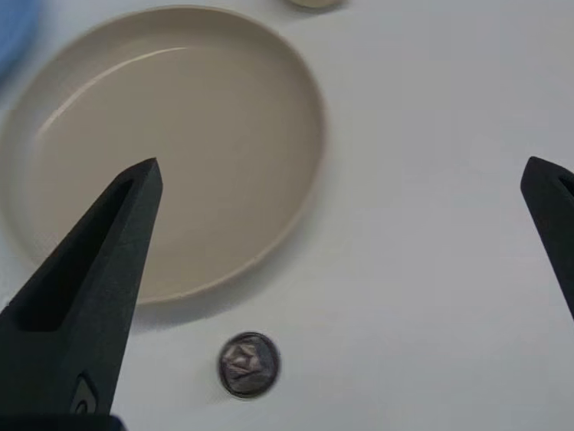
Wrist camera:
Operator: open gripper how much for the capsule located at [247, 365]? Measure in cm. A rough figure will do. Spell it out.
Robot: four centimetres
